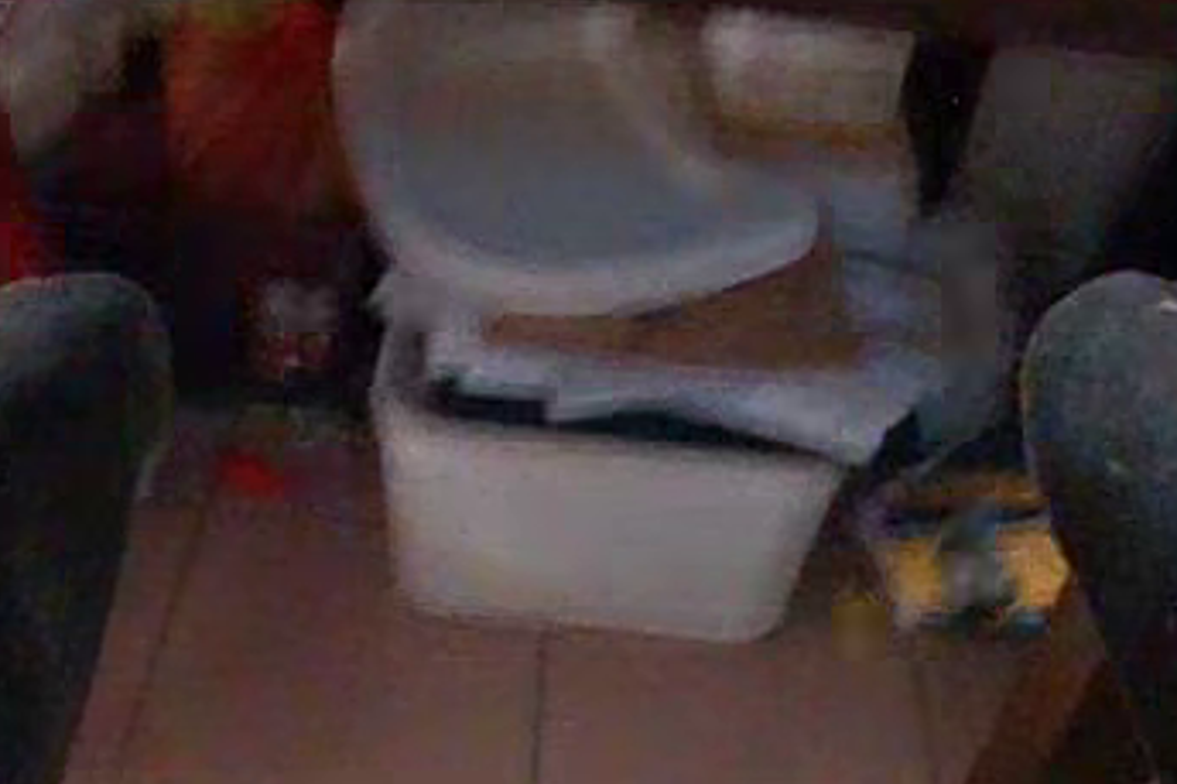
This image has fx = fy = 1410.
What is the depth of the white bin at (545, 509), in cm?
95.4
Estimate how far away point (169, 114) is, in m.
1.017
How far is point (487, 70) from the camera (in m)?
1.021
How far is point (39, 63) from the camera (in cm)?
98.2
